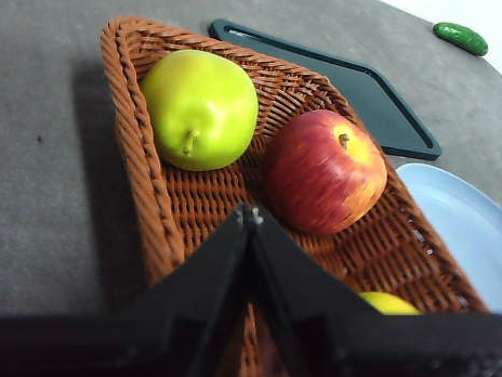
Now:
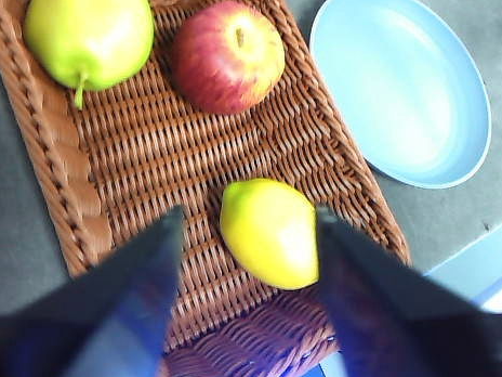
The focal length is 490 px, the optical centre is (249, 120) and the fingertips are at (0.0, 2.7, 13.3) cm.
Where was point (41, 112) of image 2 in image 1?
[153, 144]
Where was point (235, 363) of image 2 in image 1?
out of view
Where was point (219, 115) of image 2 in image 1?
[303, 235]
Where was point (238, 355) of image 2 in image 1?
out of view
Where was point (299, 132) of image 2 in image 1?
[400, 269]
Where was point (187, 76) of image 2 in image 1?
[288, 169]
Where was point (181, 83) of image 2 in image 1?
[274, 184]
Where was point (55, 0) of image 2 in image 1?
[179, 64]
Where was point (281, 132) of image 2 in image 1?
[376, 269]
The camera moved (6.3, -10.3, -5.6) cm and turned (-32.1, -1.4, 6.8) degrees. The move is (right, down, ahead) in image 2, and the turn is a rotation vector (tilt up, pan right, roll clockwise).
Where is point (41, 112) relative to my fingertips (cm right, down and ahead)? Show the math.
Match in image 1: (153, 144)
Lens distortion: small
Without the rotation = (153, 144) rotated by (32.1, 1.4, -6.8) degrees = (139, -140)
Shift in y = -140 - 112 = -252 px
Pixels from centre = -140 - 120 = -260 px
Depth = (focal length × move down - pixels from centre × move ahead) / shift = (490 × (-10.3) - (-260) × (-5.6)) / (-252) = (-5047 - 1456) / (-252) = -6503 / (-252) = 25.8 cm
Right of the camera = (x - centre x) × depth / focal length = (41 - 249) × 25.8 / 490 = -11.0 cm
Down from the camera = (y - centre y) × depth / focal length = (112 - 120) × 25.8 / 490 = -0.4 cm
Offset = (right, down, depth) - fingertips = (-11.0, -0.4, 25.8) - (0.0, 2.7, 13.3) = (-11.0, -3.1, 12.5) cm
Is that point where the fingertips would close? no
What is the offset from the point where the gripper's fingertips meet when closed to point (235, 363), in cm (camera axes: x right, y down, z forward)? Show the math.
Match in image 1: out of view, so can't triangulate
Estimated depth ≈ 26.7 cm
Right of the camera = (x - centre x) × depth / focal length = (235 - 249) × 26.7 / 490 = -0.8 cm
Down from the camera = (y - centre y) × depth / focal length = (363 - 120) × 26.7 / 490 = 13.2 cm
Offset = (right, down, depth) - fingertips = (-0.8, 13.2, 26.7) - (0.0, 2.7, 13.3) = (-0.8, 10.5, 13.4) cm
Is that point where the fingertips would close? no
